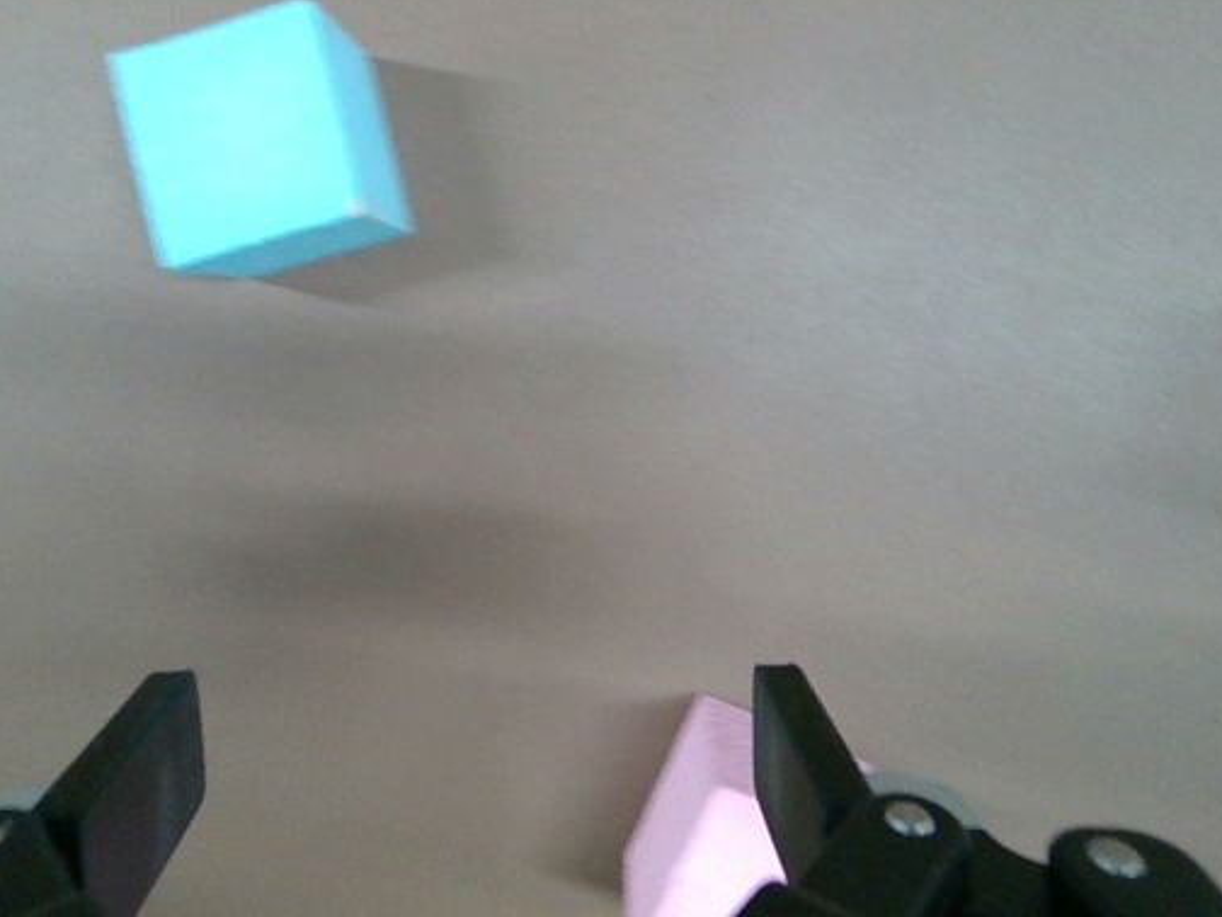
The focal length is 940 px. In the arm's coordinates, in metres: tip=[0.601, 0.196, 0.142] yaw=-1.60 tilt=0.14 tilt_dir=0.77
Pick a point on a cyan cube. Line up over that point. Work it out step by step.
Cyan cube: pixel (253, 115)
Going straight down, the gripper lands at: (550, 510)
Offset right in the picture ~ -0.075 m
Offset up in the picture ~ 0.120 m
Picture right, in the arm's axes = (cos(yaw), sin(yaw)) = (cos(-1.60), sin(-1.60)) = (-0.029, -1.000)
Picture up, in the arm's axes = (-sin(yaw), cos(yaw)) = (1.000, -0.029)
Move = offset right * picture right + offset up * picture up = -0.075 * (-0.029, -1.000) + 0.120 * (1.000, -0.029) = (0.122, 0.072) m
Target = tip + move = (0.601, 0.196) + (0.122, 0.072) = (0.723, 0.268) m
Distance to move = sqrt(0.122**2 + 0.072**2) = 0.142 m
Lined up already (within 0.02 m)? 0.142 >= 0.02, so no
